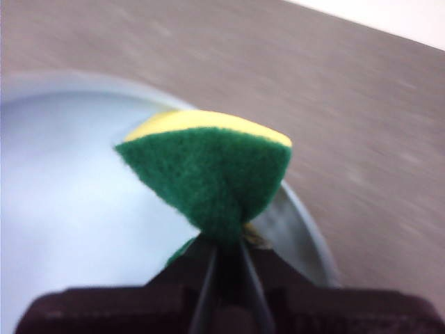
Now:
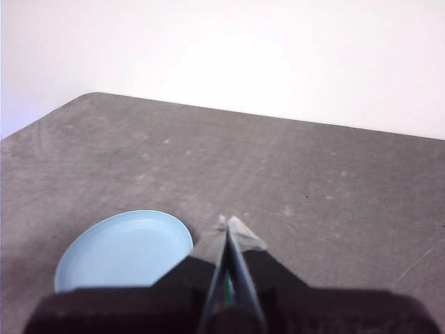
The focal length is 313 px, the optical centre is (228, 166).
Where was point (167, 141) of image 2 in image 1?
[163, 31]
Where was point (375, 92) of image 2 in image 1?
out of view
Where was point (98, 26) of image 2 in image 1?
out of view
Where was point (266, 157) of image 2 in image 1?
[315, 80]
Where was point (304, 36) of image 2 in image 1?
out of view
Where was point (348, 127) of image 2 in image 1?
[423, 47]
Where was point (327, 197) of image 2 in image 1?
[405, 157]
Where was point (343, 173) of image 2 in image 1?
[424, 120]
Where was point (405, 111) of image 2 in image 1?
out of view
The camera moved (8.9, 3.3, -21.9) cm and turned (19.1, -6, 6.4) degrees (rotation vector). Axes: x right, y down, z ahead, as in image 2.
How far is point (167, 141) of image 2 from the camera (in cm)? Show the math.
Match in image 1: (163, 31)
Lens distortion: small
Without the rotation = (163, 31) rotated by (-19.1, 6, -6.4) degrees = (193, 149)
Shift in x = 193 − 167 = 26 px
Pixels from centre = 193 − 228 = -35 px
Depth = (focal length × move right − pixels from centre × move ahead) / shift = (313 × 8.9 − (-35) × (-21.9)) / 26 = (2785.7 − 766.5) / 26 = 2019.2 / 26 = 77.7 cm
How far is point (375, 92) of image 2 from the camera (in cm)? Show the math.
Match in image 1: out of view, so can't triangulate
Estimated depth ≈ 71.3 cm
